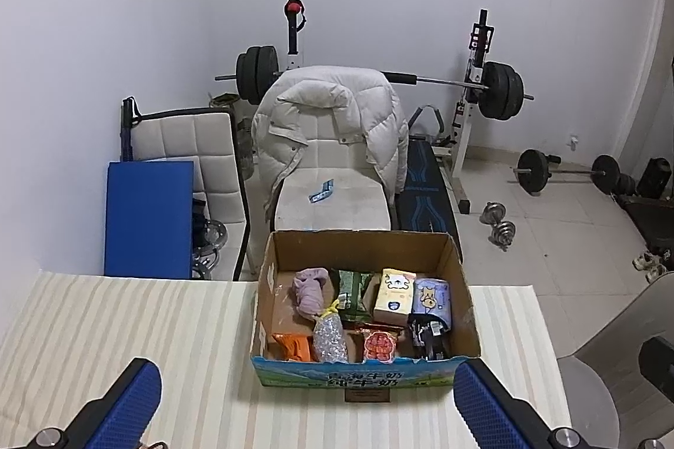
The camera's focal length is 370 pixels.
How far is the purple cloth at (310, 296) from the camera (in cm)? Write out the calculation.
Physical span ≈ 9.0 cm
Endpoints: (310, 268), (310, 319)
Apparent span = 319 - 268 = 51 px
Distance from the camera = focal length · physical span / apparent span = 370 · 9.0 / 51 = 65.3 cm
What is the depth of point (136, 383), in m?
0.09
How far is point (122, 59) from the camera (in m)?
0.93
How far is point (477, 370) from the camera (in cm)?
9.4
